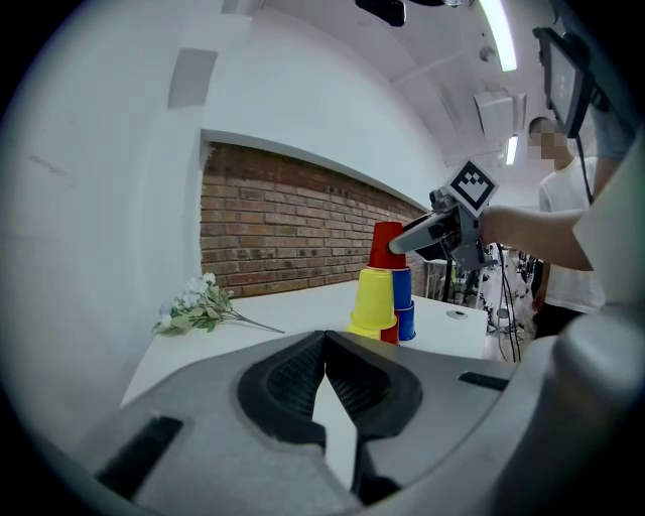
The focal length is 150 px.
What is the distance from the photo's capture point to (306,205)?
85.3 centimetres

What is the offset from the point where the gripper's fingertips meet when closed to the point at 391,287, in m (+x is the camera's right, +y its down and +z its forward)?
(0.092, -0.011, 0.098)

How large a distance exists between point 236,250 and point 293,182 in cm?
47.7

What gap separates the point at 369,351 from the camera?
7.3 centimetres

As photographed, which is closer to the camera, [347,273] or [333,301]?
[333,301]

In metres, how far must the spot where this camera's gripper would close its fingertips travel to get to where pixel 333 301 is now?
0.409

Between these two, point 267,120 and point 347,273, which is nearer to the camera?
point 267,120

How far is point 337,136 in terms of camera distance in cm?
75.8

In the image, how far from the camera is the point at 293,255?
824mm

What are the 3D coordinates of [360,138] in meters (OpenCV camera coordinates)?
(0.257, -0.823, 0.871)

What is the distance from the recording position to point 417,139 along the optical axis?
1.515m

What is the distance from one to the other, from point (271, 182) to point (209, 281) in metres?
0.586

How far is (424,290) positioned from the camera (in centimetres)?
207.1

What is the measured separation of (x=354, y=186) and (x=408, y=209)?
0.938m

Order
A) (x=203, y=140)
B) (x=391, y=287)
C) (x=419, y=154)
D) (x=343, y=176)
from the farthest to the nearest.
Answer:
(x=419, y=154) → (x=343, y=176) → (x=203, y=140) → (x=391, y=287)

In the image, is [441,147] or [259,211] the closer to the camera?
[259,211]

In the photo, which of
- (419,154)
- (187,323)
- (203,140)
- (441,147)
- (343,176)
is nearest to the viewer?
(187,323)

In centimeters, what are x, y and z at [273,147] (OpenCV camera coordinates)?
(-23.6, -53.1, 61.6)

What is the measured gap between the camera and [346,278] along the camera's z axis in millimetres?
1063

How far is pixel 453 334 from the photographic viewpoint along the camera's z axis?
26.2cm

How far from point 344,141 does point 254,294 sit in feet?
3.331

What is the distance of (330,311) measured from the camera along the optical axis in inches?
16.93

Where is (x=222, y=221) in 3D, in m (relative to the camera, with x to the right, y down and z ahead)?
(-0.456, -0.168, 0.607)

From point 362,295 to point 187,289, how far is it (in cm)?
38.4

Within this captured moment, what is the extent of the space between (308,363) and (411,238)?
0.657 ft

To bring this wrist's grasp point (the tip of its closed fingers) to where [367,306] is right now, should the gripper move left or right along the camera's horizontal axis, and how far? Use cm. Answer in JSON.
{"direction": "right", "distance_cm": 5.5}

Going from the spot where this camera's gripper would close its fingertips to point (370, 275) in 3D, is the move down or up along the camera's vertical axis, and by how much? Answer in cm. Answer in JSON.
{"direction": "up", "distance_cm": 2.9}
